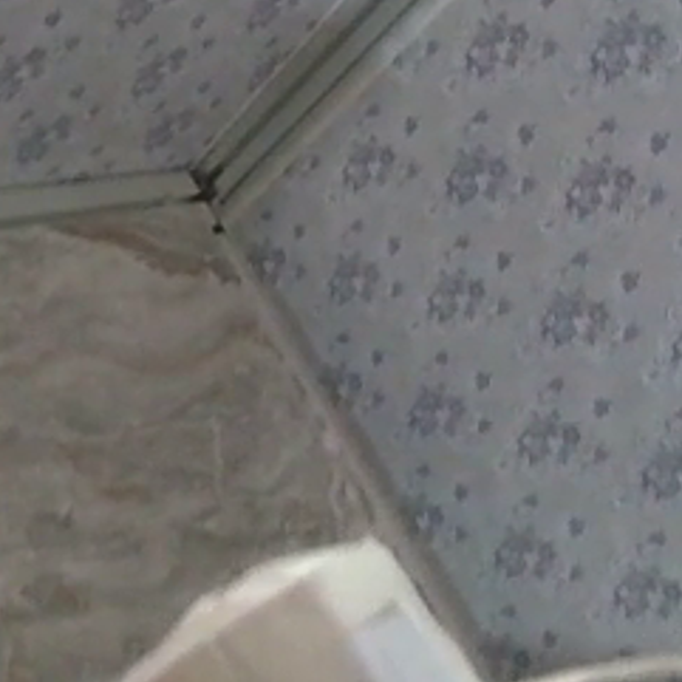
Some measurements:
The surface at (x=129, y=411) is 0.00 metres above the table.
